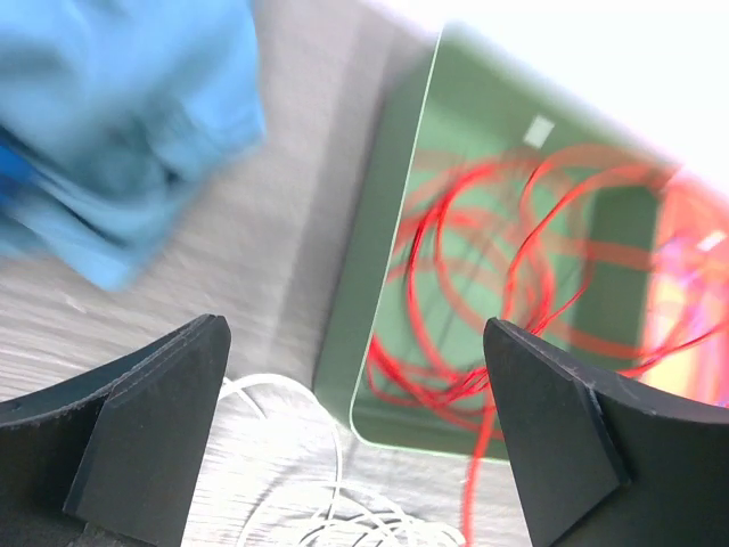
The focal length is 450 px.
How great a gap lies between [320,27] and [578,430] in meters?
0.252

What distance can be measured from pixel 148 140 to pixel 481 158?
202 mm

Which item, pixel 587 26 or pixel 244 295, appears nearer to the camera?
pixel 244 295

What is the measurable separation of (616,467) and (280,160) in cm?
21.4

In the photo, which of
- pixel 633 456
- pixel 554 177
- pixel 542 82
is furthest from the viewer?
pixel 554 177

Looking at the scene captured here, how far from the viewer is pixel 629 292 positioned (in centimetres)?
28.6

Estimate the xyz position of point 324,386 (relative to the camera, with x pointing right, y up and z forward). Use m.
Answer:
(-0.021, -0.057, 0.230)

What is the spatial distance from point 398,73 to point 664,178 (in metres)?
0.183

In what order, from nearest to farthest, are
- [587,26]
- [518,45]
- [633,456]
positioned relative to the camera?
[633,456] → [587,26] → [518,45]

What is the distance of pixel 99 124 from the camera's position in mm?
172

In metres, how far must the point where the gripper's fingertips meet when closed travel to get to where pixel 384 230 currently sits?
0.076

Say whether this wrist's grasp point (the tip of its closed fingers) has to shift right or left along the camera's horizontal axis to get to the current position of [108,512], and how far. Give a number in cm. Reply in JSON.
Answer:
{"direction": "left", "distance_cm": 4.3}

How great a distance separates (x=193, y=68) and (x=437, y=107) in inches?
5.91

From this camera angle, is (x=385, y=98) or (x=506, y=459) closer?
(x=506, y=459)

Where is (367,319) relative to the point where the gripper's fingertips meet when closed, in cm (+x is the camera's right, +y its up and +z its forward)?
(0.4, -0.1, 5.3)

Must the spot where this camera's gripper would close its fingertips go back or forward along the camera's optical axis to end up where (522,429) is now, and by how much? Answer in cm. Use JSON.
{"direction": "back", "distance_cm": 3.3}

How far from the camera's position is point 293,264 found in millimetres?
244

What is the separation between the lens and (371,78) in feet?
0.882

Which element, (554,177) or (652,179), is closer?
(652,179)

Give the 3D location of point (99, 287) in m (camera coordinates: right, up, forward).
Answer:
(-0.123, -0.005, 0.206)

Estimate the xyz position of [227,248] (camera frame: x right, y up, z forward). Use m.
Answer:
(-0.071, 0.014, 0.230)

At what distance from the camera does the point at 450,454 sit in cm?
21.7

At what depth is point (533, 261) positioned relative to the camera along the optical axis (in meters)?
0.312

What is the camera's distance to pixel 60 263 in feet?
0.656

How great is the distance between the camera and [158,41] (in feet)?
0.553

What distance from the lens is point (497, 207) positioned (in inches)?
11.88

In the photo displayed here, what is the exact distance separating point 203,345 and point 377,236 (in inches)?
4.44
